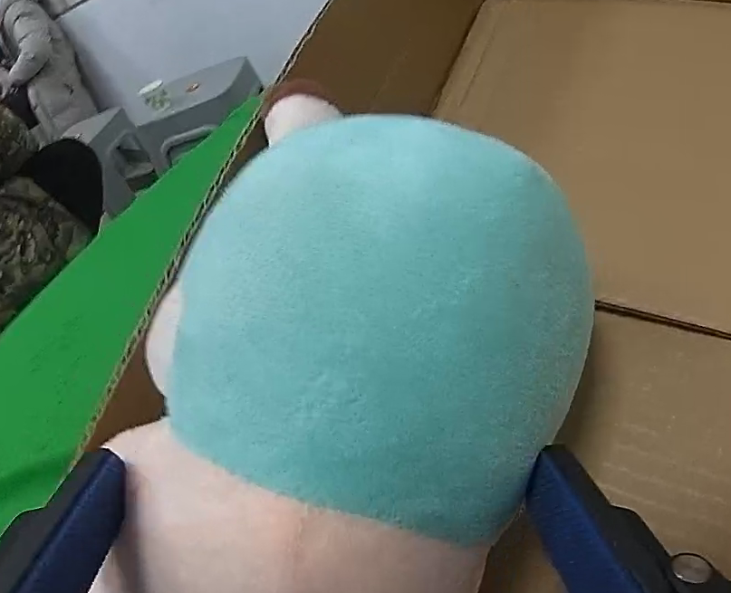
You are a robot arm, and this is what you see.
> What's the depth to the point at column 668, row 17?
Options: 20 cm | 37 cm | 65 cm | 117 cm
20 cm
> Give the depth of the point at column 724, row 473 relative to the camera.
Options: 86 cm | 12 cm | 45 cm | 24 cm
12 cm
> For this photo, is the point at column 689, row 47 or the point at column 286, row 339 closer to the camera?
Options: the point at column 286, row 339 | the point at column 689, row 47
the point at column 286, row 339
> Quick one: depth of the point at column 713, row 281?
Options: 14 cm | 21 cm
14 cm
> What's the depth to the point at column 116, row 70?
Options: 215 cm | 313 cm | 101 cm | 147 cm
215 cm
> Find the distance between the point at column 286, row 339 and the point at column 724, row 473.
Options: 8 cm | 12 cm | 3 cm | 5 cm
12 cm
